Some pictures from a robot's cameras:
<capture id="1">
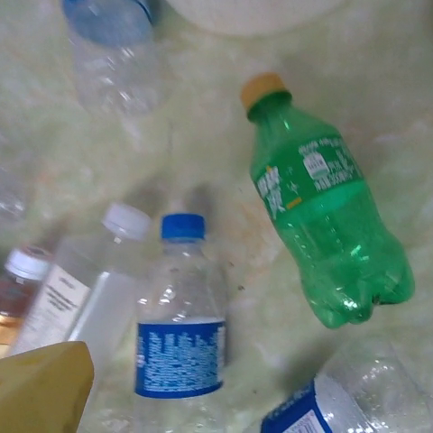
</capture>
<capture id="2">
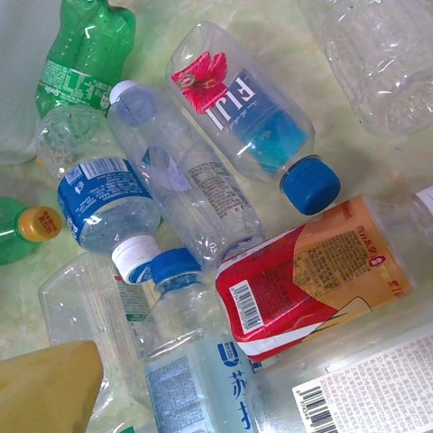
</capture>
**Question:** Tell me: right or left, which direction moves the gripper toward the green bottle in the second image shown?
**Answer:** Left

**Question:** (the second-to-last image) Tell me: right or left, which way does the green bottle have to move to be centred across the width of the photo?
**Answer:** Left

